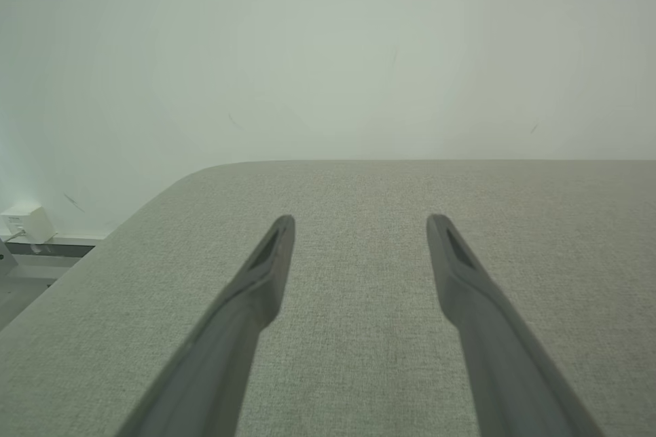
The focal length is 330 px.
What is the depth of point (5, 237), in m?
0.798
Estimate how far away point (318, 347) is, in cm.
22.3
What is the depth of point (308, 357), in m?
0.218
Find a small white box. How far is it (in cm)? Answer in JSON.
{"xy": [26, 218], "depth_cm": 76.6}
